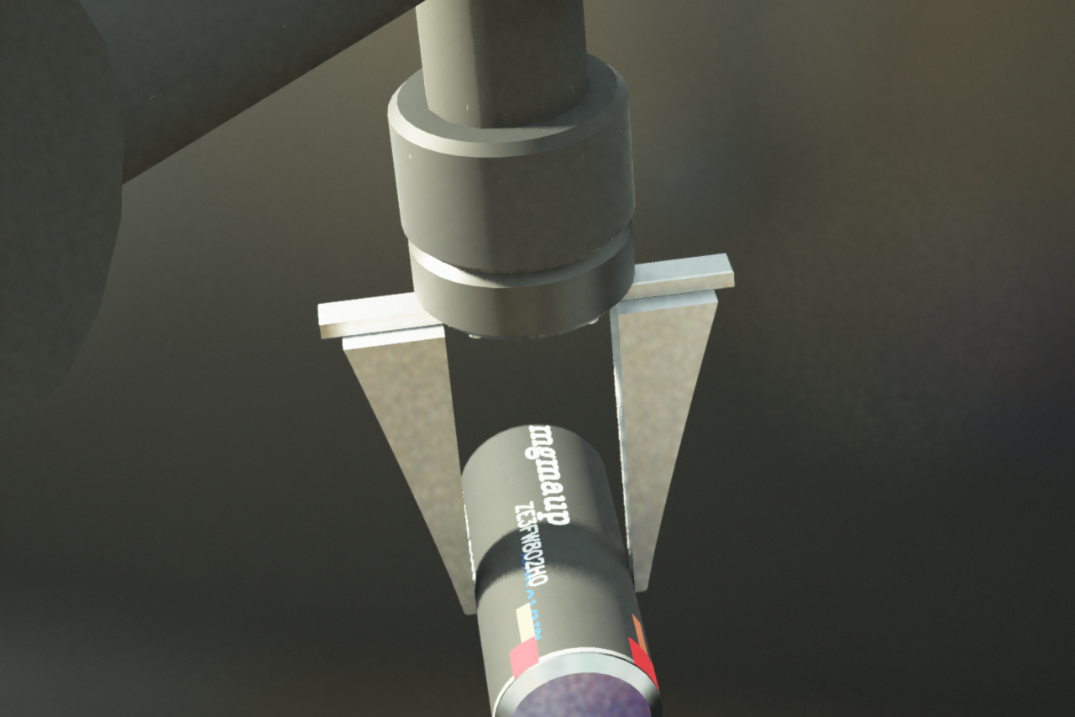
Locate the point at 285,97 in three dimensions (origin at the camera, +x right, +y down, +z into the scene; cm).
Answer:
(-10.4, -10.8, 93.1)

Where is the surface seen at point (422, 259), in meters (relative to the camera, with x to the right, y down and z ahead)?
(-0.034, -0.029, 0.666)

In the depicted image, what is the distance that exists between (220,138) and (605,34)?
174 mm

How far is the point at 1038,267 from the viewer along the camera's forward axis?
89.1cm

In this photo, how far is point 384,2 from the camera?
0.477 meters

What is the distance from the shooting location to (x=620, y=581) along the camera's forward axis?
73.2 cm

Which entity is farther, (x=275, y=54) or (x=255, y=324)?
(x=255, y=324)

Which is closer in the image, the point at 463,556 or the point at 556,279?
the point at 556,279

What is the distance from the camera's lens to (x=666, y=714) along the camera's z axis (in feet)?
3.363

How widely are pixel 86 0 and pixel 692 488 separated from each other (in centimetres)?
64.5

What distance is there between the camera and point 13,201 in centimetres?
30.0

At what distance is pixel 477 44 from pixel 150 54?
264 mm

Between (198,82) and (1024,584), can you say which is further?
(1024,584)

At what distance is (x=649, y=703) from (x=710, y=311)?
0.123 meters

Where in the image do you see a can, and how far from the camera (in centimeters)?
[553,581], 71.9 centimeters

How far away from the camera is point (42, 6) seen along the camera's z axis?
11.81 inches

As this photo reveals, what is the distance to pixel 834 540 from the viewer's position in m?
0.966

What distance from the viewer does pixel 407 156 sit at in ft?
2.110
